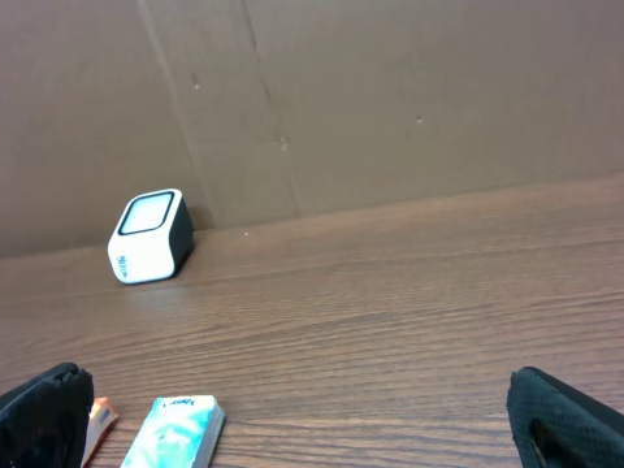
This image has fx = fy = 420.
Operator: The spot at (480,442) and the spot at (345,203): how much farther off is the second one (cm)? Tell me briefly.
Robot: Roughly 37.0 cm farther from the camera.
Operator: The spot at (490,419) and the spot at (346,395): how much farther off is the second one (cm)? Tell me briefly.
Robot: Roughly 4.4 cm farther from the camera.
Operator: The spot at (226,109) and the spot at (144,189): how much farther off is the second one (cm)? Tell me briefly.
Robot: Roughly 9.0 cm farther from the camera.
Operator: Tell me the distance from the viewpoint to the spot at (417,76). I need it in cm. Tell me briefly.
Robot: Roughly 53.4 cm.
